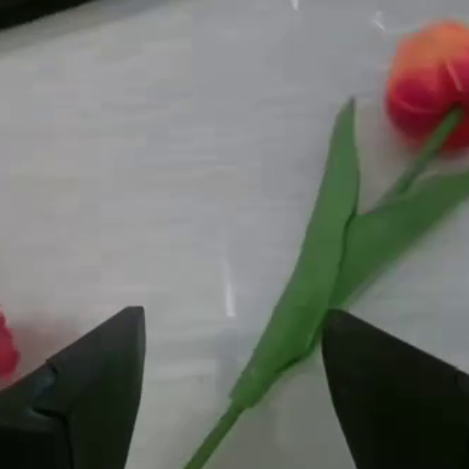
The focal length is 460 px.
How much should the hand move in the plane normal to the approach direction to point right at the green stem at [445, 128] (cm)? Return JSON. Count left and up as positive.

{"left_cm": -6.2, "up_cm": 4.1}

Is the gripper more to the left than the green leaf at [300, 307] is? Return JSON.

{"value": true}

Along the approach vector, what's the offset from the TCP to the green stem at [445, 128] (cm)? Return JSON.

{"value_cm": 3.9}

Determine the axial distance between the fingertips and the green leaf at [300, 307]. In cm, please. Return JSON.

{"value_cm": 2.3}

